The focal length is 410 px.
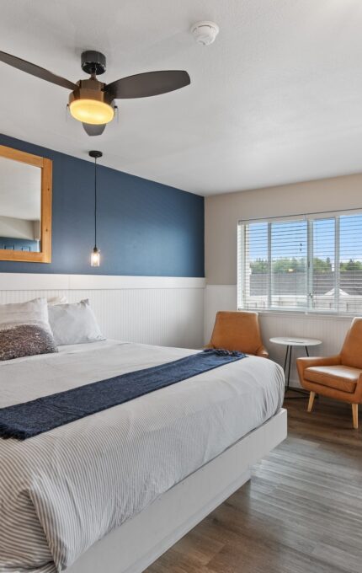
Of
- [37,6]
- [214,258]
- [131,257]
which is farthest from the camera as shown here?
[214,258]

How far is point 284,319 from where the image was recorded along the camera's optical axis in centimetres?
502

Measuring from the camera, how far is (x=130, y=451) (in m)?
1.50

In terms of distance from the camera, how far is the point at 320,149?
12.1ft

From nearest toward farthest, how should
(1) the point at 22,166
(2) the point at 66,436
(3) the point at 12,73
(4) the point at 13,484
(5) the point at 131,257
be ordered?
(4) the point at 13,484, (2) the point at 66,436, (3) the point at 12,73, (1) the point at 22,166, (5) the point at 131,257

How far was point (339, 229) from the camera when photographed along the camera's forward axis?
4676mm

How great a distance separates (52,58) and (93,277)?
2.19 metres

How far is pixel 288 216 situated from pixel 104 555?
14.2 ft

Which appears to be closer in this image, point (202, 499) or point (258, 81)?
point (202, 499)

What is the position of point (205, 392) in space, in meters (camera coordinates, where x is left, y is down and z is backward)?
(-0.13, 0.54, -2.07)

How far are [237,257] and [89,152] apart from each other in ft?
8.05

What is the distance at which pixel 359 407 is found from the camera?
4215 millimetres

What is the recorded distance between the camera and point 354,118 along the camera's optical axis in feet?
9.84

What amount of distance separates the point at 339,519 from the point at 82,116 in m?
2.58

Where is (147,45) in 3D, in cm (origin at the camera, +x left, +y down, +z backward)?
(17, -126, -211)

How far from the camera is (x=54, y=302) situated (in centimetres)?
361

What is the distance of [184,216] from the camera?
533 centimetres

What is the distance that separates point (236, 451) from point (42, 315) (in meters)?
1.75

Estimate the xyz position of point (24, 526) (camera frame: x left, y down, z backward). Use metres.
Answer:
(0.44, 0.67, -1.14)

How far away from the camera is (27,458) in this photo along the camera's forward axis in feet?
4.12

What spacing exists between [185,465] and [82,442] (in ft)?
1.91

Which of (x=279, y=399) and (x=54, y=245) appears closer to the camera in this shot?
(x=279, y=399)

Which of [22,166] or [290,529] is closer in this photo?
[290,529]
